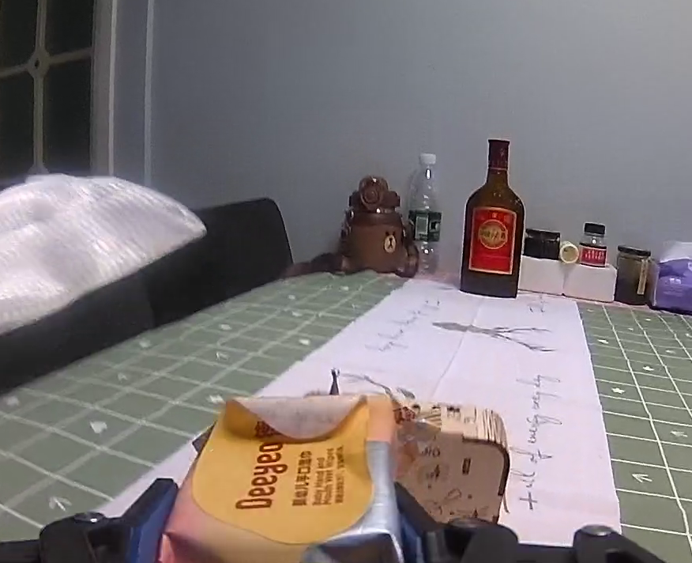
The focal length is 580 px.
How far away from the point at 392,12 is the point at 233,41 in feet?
1.15

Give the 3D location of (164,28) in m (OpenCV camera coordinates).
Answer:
(-0.401, -0.599, 1.245)

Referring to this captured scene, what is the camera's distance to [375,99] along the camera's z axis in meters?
1.13

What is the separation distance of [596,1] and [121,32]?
3.444ft

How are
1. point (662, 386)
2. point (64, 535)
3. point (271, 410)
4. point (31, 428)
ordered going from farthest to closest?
point (662, 386) → point (31, 428) → point (271, 410) → point (64, 535)

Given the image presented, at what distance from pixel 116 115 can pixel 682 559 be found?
4.566 ft

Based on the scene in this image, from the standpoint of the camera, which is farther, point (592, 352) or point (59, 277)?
point (592, 352)

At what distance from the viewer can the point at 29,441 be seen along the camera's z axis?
368mm

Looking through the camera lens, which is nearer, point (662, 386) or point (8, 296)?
point (8, 296)

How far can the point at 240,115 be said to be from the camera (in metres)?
1.22

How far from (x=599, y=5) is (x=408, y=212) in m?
0.56

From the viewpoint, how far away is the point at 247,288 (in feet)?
3.01

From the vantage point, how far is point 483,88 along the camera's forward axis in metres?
1.06

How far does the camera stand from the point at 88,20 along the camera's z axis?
142.4 centimetres

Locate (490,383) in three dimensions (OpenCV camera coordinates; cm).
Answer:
(13.9, 9.4, 54.6)

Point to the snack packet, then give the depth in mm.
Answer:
(294, 499), 111 mm

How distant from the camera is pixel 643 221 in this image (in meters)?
1.00

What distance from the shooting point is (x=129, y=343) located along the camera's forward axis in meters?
0.60
